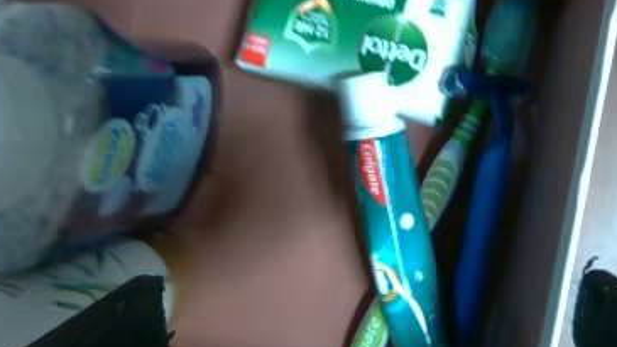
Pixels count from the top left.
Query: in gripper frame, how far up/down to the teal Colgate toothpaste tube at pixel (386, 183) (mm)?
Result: down 42
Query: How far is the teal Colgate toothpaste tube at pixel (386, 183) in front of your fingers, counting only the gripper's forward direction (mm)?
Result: 99
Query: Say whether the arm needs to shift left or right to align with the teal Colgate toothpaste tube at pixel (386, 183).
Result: right
